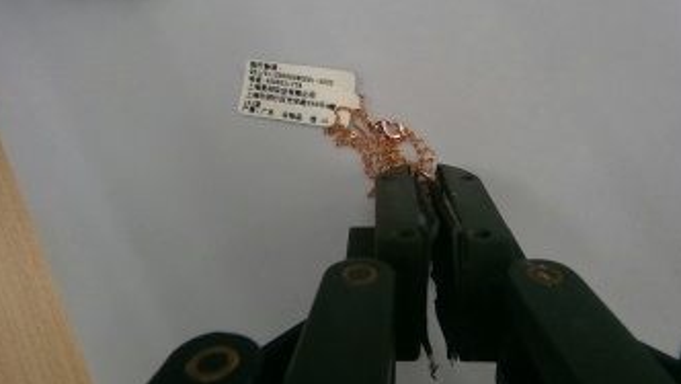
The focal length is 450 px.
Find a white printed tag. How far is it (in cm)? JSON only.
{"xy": [292, 93], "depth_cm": 11.7}
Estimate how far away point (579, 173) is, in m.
0.11
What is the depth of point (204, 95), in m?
0.12
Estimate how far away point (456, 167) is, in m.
0.12
